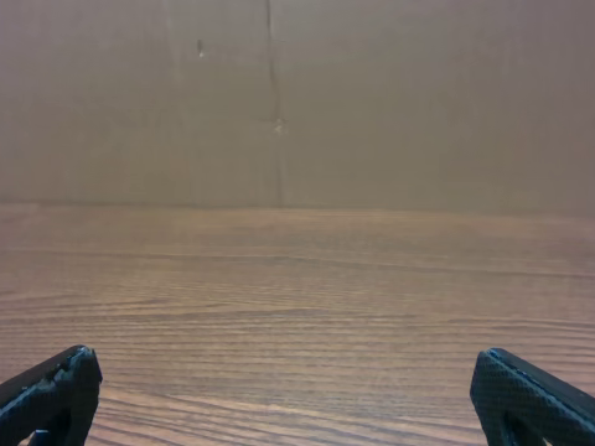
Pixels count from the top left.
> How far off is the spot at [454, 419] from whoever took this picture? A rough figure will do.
0.29 m.
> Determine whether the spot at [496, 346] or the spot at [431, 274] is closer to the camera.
The nearer one is the spot at [496, 346].
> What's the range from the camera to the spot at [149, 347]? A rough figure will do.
About 0.37 m from the camera.
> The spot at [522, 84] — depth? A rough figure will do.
Roughly 0.53 m from the viewpoint.
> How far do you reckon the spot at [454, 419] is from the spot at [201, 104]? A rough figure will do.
About 0.50 m, straight-line.
